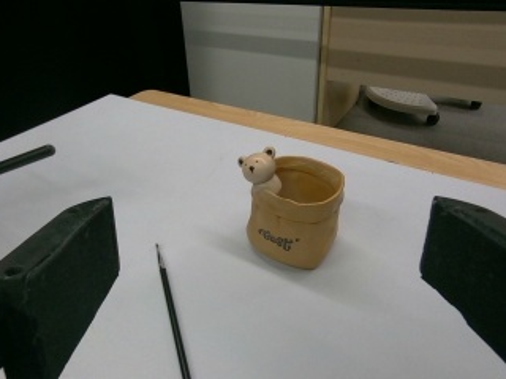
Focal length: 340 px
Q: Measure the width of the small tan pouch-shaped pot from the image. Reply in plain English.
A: Around 7.5 centimetres, I'd say.
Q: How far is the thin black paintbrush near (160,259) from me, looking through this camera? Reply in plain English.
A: About 32.5 centimetres from the camera.
